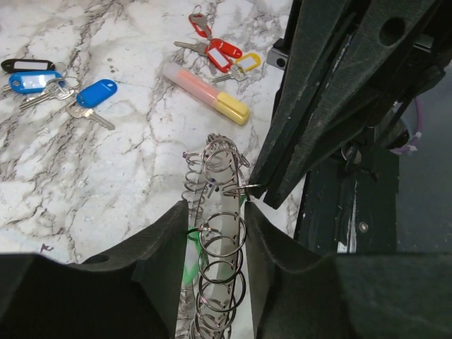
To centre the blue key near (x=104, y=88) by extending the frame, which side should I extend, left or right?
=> left
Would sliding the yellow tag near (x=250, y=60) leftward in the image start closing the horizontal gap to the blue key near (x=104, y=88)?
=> yes
